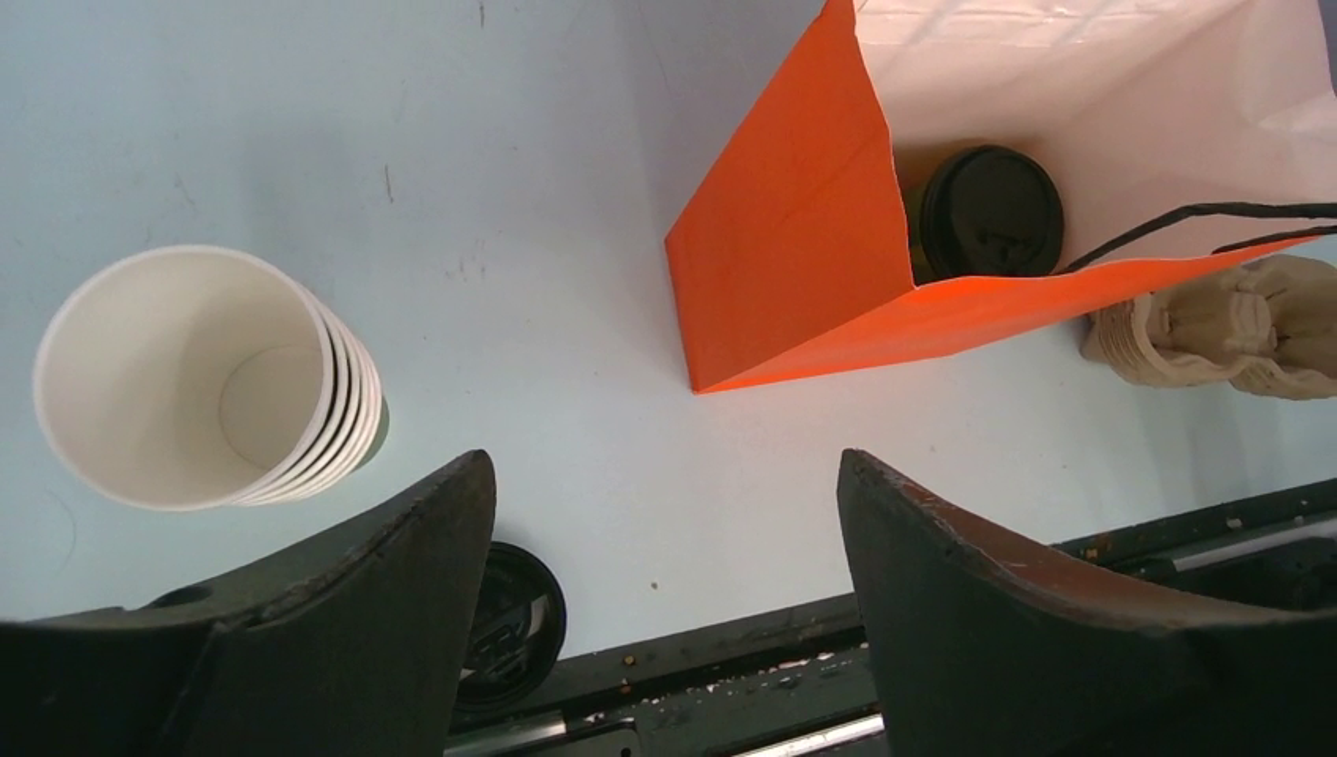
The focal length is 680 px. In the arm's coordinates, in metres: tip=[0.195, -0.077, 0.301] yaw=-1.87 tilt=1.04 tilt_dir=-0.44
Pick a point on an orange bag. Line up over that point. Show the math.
Orange bag: pixel (1195, 130)
Going straight down, the gripper lands at: (564, 473)
Offset right in the image ≈ 0.276 m
Offset up in the image ≈ 0.156 m
Image right, in the arm's axes = (cos(yaw), sin(yaw)) = (cos(-1.87), sin(-1.87)) = (-0.295, -0.956)
Image up, in the arm's axes = (-sin(yaw), cos(yaw)) = (0.956, -0.295)
Move = offset right × image right + offset up × image up = 0.276 × (-0.295, -0.956) + 0.156 × (0.956, -0.295) = (0.068, -0.310) m
Target = tip + move = (0.195, -0.077) + (0.068, -0.310) = (0.263, -0.387) m
Distance to move = √(0.068² + (-0.310)²) = 0.317 m
Lined up before moving (within 0.02 m)? 0.317 ≥ 0.02, so no
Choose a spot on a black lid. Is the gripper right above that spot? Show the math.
Black lid: pixel (990, 213)
Going straight down, the gripper lands at: (564, 473)
Offset right in the image ≈ 0.221 m
Offset up in the image ≈ 0.139 m
Image right, in the arm's axes = (cos(yaw), sin(yaw)) = (cos(-1.87), sin(-1.87)) = (-0.295, -0.956)
Image up, in the arm's axes = (-sin(yaw), cos(yaw)) = (0.956, -0.295)
Move = offset right × image right + offset up × image up = 0.221 × (-0.295, -0.956) + 0.139 × (0.956, -0.295) = (0.068, -0.252) m
Target = tip + move = (0.195, -0.077) + (0.068, -0.252) = (0.263, -0.329) m
Distance to move = √(0.068² + (-0.252)²) = 0.261 m
Lined up (within 0.02 m)? 0.261 ≥ 0.02, so no
